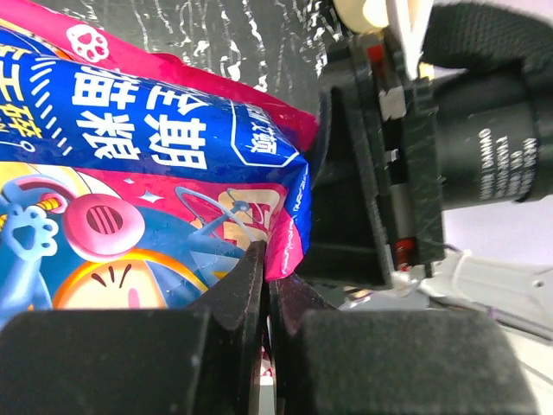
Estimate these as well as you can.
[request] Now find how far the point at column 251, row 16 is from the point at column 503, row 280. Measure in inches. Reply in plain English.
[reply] In the real scene, the point at column 503, row 280 and the point at column 251, row 16 are separated by 16.7 in, point to point.
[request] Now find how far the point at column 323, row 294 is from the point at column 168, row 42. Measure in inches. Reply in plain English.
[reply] In the real scene, the point at column 168, row 42 and the point at column 323, row 294 are separated by 17.5 in, point to point.
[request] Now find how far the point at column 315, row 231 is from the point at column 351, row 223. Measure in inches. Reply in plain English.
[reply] In the real scene, the point at column 351, row 223 and the point at column 315, row 231 are separated by 0.7 in, point to point.
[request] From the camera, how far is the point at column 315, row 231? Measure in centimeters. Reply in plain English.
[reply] The distance between the lens and the point at column 315, row 231 is 16.2 cm.
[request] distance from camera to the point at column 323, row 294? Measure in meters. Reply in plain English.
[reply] The point at column 323, row 294 sits 0.586 m from the camera.
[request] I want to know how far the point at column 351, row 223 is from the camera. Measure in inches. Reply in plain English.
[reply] In this image, the depth of the point at column 351, row 223 is roughly 6.0 in.
